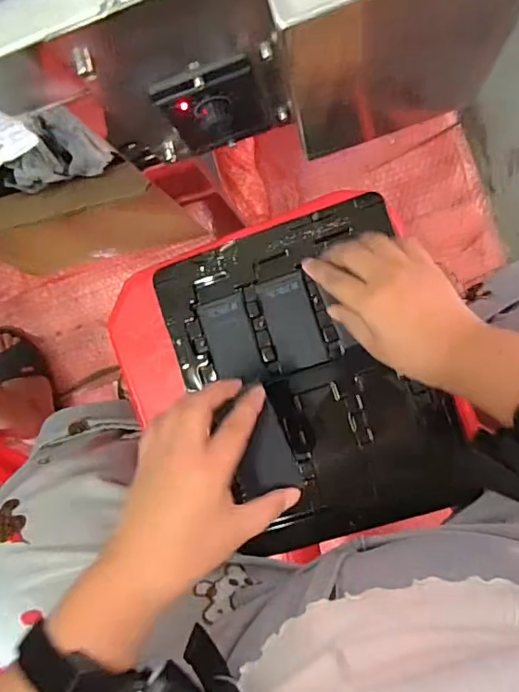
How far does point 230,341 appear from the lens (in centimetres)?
48.9

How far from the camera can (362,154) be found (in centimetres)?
94.8

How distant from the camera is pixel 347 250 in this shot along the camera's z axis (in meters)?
0.423

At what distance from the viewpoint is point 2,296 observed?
3.430ft

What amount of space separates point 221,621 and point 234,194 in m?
0.692

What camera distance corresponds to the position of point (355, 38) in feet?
1.360

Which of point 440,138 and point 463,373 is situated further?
point 440,138

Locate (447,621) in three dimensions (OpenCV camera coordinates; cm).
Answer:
(10.9, 16.0, 31.2)

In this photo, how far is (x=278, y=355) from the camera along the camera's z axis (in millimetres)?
484

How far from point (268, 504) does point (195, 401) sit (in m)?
0.085

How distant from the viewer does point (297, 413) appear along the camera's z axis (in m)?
0.482

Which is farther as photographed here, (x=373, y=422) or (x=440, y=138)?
(x=440, y=138)

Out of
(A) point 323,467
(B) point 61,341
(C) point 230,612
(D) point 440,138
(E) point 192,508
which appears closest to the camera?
(E) point 192,508

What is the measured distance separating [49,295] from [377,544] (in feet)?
2.723

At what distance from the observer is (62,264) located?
1006 millimetres

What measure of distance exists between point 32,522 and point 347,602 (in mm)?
269

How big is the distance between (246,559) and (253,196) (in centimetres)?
64.5

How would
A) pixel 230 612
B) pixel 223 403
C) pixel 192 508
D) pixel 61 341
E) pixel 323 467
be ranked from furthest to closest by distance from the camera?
pixel 61 341, pixel 323 467, pixel 230 612, pixel 223 403, pixel 192 508

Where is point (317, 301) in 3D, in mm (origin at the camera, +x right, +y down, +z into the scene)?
(51, -40, 477)

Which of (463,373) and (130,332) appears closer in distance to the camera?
(463,373)

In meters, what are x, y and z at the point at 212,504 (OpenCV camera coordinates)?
(-0.029, 0.097, 0.329)

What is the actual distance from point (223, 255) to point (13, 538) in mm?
296

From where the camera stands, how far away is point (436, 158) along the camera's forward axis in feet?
3.115
